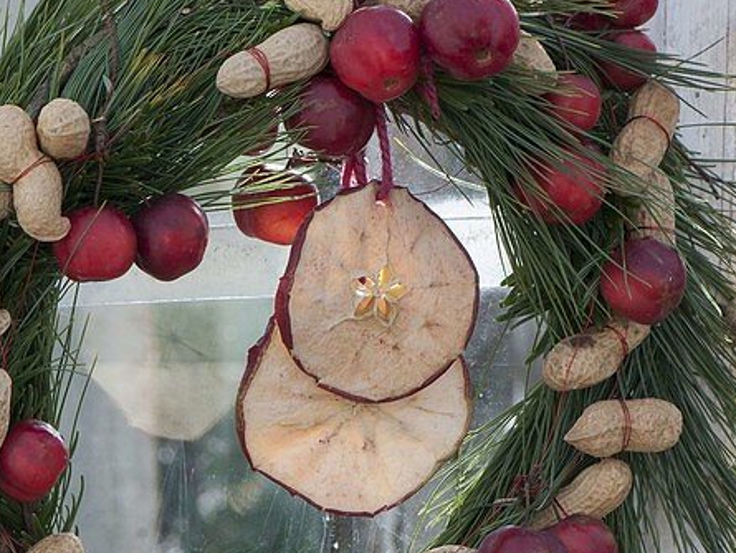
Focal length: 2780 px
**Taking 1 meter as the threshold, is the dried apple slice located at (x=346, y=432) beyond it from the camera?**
nope

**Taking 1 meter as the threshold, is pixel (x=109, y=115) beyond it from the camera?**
nope

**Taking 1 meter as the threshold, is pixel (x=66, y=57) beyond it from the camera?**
nope

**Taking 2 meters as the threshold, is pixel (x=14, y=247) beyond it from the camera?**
nope

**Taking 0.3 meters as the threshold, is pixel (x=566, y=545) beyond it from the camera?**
yep

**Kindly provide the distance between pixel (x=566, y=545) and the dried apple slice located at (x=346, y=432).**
Estimated: 0.075 meters.

